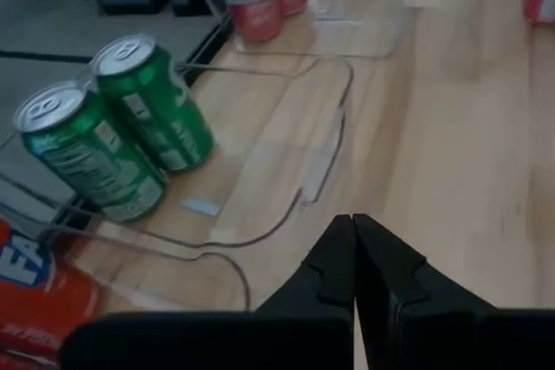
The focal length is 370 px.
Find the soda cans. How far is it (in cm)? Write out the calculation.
Position in the image: (116, 131)
Edge pixels: (43, 89), (134, 217)
Apparent span = √((134 − 43)² + (217 − 89)²) = 157 px
Actual span ≈ 12.5 cm
Depth = focal length × actual span / apparent span = 370 × 12.5 / 157 = 29.5 cm
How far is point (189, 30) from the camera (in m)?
2.38
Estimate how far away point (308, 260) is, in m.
0.08
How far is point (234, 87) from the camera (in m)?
0.46
